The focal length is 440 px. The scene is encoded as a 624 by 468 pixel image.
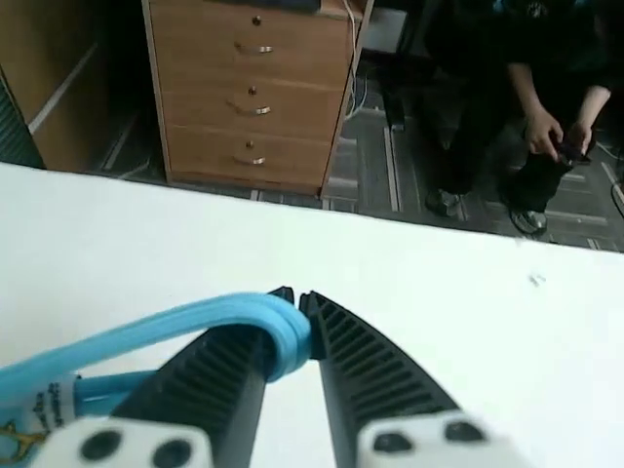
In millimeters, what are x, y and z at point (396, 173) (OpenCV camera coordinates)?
(368, -232, 1838)

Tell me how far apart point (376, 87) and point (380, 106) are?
0.158m

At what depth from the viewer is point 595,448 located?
37.0 cm

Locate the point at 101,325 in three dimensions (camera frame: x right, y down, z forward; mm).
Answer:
(-173, 81, 372)

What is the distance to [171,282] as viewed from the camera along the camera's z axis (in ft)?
1.328

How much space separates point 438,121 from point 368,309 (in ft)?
6.229

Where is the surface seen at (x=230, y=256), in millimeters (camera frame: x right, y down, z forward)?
(-76, 28, 430)

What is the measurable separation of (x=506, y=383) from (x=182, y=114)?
1.238 m

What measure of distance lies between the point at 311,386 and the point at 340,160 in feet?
5.065

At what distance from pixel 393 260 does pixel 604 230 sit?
1747mm

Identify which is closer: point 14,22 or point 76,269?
point 76,269

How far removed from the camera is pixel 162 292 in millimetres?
397

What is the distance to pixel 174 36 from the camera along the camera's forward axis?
1194 millimetres

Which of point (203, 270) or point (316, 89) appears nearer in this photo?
point (203, 270)

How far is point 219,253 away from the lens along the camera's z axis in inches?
16.97

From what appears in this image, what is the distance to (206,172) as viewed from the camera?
1.557 metres

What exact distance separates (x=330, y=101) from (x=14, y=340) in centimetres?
116.0

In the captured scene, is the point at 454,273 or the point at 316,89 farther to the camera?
the point at 316,89

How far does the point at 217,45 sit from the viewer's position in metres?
1.218

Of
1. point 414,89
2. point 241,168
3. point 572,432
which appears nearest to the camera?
point 572,432

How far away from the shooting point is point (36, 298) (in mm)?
380

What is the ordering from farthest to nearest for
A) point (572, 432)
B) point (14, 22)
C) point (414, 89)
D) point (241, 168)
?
1. point (414, 89)
2. point (241, 168)
3. point (14, 22)
4. point (572, 432)

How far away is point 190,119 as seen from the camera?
1.395 metres
